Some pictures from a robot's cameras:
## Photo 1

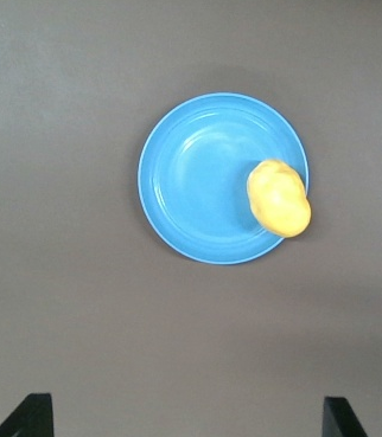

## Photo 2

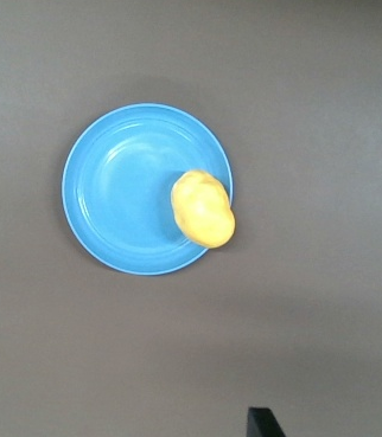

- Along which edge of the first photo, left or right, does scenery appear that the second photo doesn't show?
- left
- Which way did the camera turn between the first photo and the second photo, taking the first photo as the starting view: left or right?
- right
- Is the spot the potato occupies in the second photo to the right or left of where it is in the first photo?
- left
